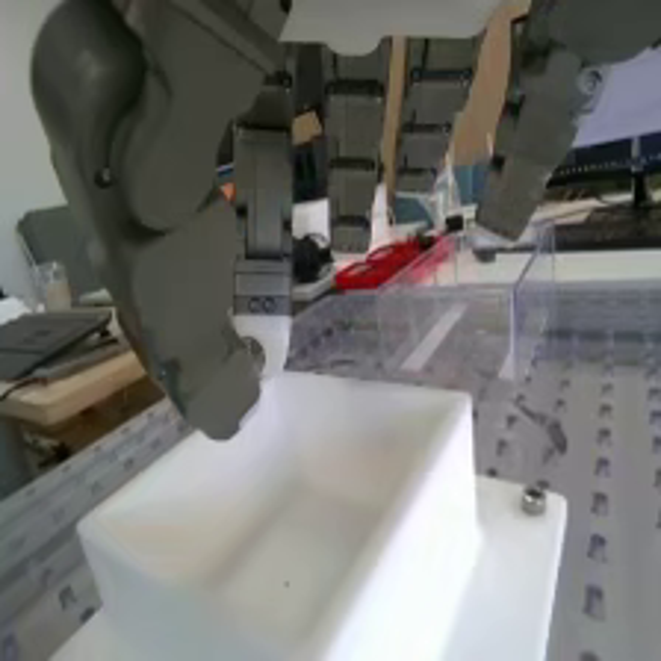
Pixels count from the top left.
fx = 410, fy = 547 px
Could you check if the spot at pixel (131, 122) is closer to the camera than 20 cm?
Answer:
Yes
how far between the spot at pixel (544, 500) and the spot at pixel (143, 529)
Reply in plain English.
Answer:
Straight-line distance, the spot at pixel (544, 500) to the spot at pixel (143, 529): 16.5 cm.
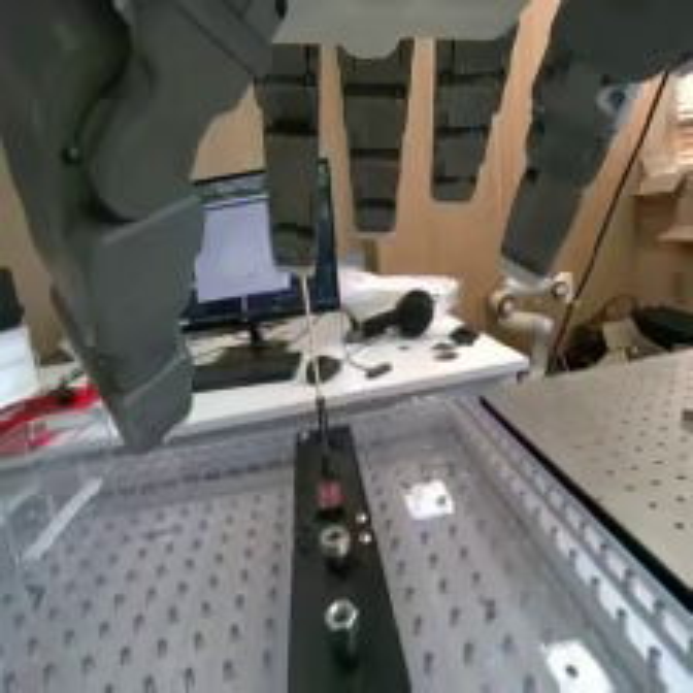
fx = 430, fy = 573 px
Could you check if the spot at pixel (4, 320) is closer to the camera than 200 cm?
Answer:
Yes
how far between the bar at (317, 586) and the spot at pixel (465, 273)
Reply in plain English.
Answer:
Straight-line distance, the bar at (317, 586) to the spot at pixel (465, 273): 267.9 cm.
